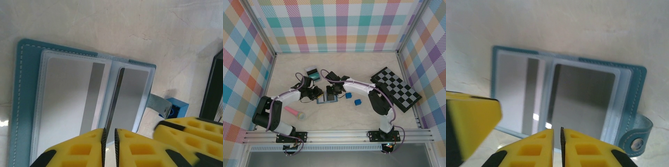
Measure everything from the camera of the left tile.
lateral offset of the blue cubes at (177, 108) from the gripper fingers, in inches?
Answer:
Maybe 4 inches to the right.
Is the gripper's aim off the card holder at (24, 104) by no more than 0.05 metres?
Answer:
nope
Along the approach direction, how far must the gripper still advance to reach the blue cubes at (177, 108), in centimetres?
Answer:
11 centimetres ahead.
